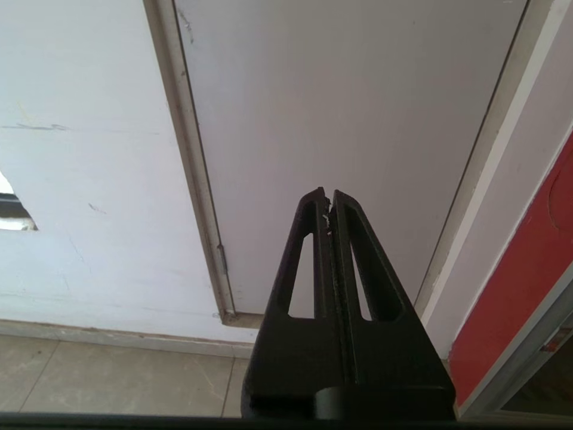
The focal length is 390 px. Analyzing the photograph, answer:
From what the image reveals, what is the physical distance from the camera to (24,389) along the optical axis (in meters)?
1.220

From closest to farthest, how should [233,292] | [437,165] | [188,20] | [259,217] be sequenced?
[188,20] < [437,165] < [259,217] < [233,292]

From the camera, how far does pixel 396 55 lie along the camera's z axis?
637 mm

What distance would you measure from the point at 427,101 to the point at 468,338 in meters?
0.633

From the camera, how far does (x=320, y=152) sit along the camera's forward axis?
2.547 ft

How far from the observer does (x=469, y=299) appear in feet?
3.181

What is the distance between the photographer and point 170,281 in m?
1.067

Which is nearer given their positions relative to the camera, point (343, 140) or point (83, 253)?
point (343, 140)

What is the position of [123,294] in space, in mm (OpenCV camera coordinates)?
(-462, 227, 1135)

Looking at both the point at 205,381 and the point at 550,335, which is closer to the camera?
the point at 550,335

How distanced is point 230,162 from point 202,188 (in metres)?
0.103

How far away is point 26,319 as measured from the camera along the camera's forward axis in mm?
1305

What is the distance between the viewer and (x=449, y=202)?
821 mm

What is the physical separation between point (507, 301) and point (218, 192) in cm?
65.5

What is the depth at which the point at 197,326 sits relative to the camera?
1204 mm

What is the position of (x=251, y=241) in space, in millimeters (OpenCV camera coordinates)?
(-85, 65, 972)

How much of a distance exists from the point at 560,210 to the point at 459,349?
53.6 centimetres

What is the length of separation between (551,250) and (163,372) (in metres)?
1.108

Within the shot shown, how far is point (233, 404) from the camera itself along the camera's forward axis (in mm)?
1158

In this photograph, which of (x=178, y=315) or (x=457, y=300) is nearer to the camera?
(x=457, y=300)

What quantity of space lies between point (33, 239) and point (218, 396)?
0.675 metres

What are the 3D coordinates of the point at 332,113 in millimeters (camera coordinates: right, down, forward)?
(82, -183, 717)

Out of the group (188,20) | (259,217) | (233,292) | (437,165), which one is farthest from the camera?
(233,292)
